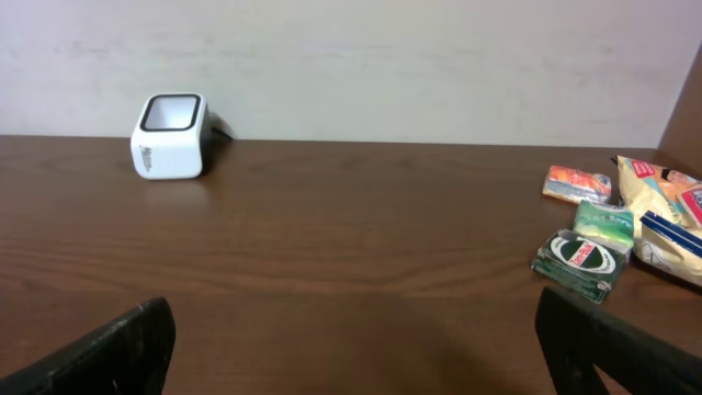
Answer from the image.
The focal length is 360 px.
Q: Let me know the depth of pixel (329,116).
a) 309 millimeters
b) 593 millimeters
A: b
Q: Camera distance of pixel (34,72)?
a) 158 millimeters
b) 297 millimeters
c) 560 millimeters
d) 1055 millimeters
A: c
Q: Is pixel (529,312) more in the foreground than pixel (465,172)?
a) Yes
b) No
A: a
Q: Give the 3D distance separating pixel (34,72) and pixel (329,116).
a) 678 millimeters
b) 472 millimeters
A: b
